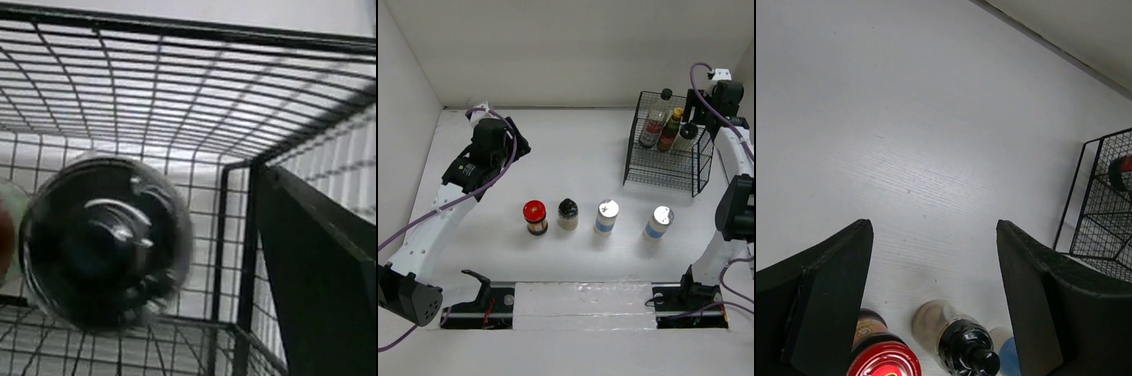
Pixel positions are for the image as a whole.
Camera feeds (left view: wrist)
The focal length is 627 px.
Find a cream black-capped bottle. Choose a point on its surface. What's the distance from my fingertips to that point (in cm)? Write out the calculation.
Where the fingertips would meet: pixel (107, 181), depth ~ 14.9 cm
Cream black-capped bottle: pixel (104, 242), depth ~ 17.9 cm
Forward = object depth - fingertip depth = 17.9 - 14.9 = 3.0 cm
Right of the fingertips ~ -0.2 cm
Down from the fingertips ~ 2.1 cm
Straight-line distance = sqrt(forward**2 + right**2 + down**2) = sqrt(3.0**2 + (-0.2)**2 + 2.1**2) = 3.7 cm
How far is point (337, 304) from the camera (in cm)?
9.3
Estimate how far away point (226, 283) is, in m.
0.34
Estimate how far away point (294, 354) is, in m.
0.12
